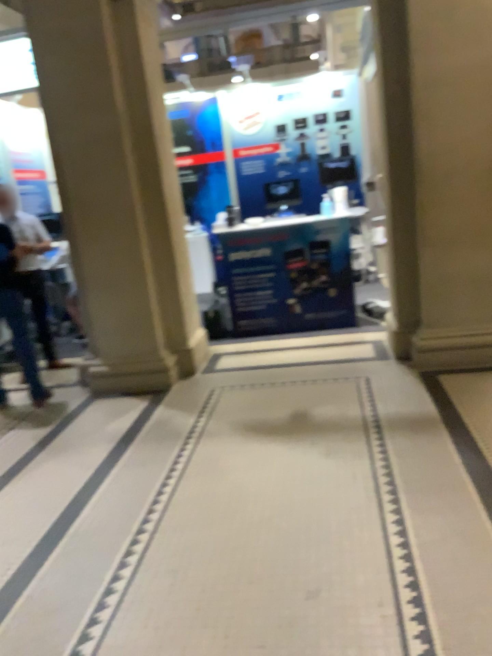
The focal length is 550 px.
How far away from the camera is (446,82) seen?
12.4ft

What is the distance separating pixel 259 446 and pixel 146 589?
1.21 m

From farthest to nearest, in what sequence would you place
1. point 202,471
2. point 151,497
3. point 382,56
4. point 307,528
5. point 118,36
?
point 118,36, point 382,56, point 202,471, point 151,497, point 307,528

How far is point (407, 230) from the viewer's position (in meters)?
4.11

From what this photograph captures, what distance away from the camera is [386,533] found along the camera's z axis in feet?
7.56

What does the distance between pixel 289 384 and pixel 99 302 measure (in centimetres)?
163

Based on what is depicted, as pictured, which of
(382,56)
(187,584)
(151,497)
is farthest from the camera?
(382,56)

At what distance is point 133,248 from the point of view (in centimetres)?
443

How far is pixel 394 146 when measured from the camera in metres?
4.05

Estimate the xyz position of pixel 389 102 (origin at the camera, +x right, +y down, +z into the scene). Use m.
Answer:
(1.02, -1.54, 3.92)

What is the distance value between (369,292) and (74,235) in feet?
7.89

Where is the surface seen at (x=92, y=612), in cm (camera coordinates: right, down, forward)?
(-57, 109, 208)

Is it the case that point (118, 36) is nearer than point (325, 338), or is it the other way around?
point (118, 36)

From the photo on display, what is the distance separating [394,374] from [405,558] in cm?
209

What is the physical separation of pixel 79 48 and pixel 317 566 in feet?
12.6

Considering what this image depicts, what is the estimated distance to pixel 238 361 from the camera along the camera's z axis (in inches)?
186

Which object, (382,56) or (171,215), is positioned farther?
(171,215)

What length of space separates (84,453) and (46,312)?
5.51ft

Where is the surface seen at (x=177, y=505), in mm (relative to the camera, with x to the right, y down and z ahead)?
(-335, 906, 2730)

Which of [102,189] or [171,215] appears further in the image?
[171,215]

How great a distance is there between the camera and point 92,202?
4277 millimetres

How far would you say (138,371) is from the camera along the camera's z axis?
457 cm

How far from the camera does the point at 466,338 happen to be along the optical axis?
4.09 m
